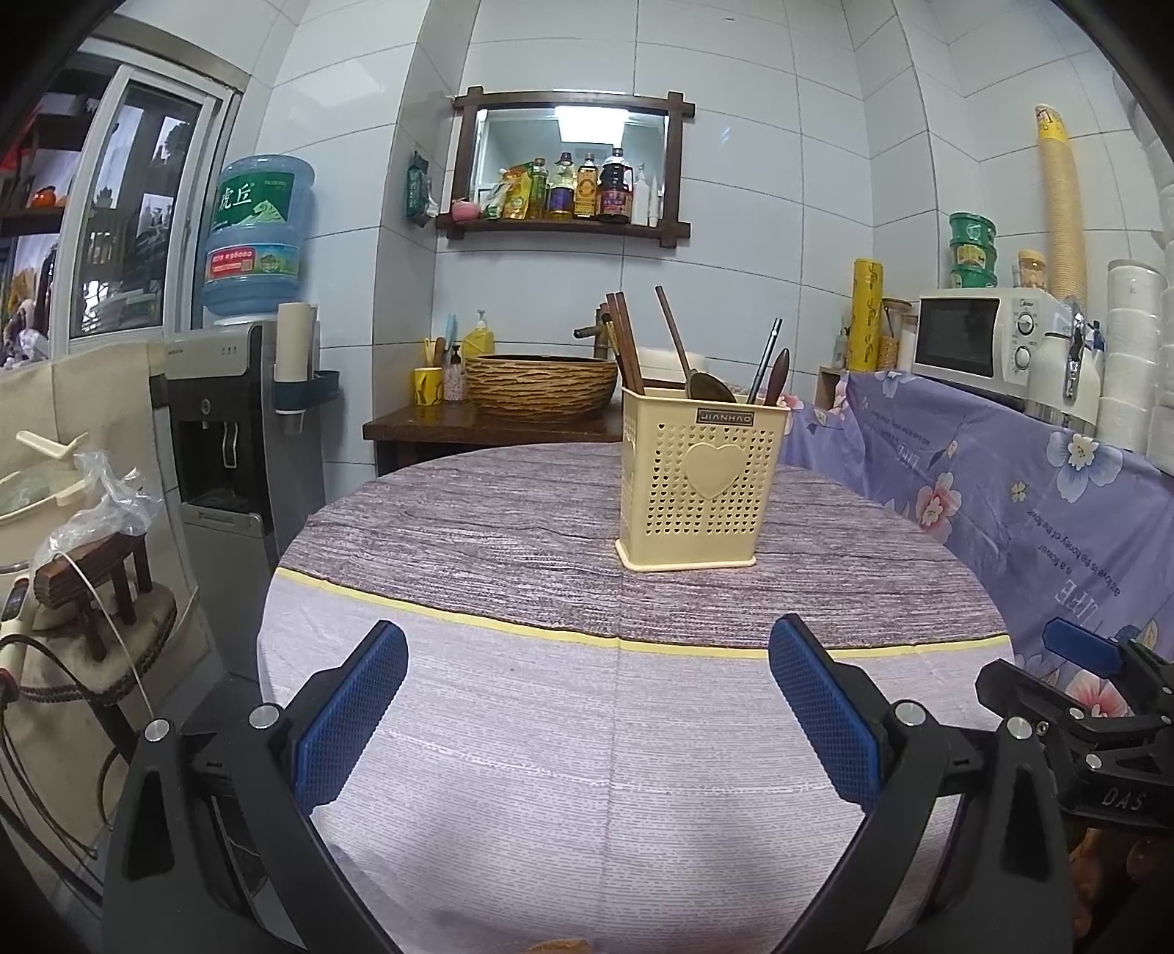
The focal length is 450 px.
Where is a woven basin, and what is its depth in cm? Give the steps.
Pixel: (544, 382)
Edge pixels: (540, 417), (542, 355)
Apparent size = √((542 − 540)² + (417 − 355)²) = 62 px
True size ≈ 13.7 cm
Distance from the camera = focal length × true size ÷ apparent size = 450 × 13.7 ÷ 62 = 99.4 cm
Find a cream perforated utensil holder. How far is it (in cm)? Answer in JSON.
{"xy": [698, 485], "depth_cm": 37.3}
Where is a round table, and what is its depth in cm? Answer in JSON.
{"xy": [588, 734], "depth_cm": 21.7}
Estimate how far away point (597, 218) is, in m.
1.122
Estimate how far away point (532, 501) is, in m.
0.535
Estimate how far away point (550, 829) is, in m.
0.158
